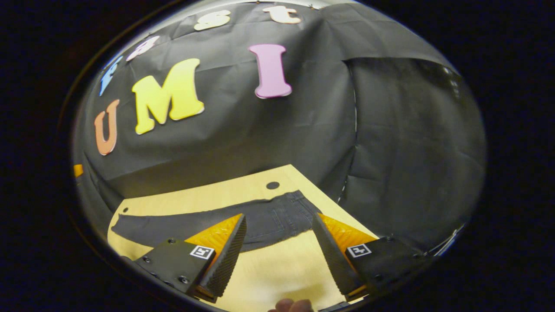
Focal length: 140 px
(1) Taking depth into account, what's the distance between the jeans @ 203,223 and point 344,168?
Solution: Roughly 81.2 centimeters.
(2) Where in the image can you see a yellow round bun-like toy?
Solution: There isn't a yellow round bun-like toy in this view.
(3) Between point 292,182 and point 309,194, what's the distance?
Solution: The distance is about 11.3 centimeters.
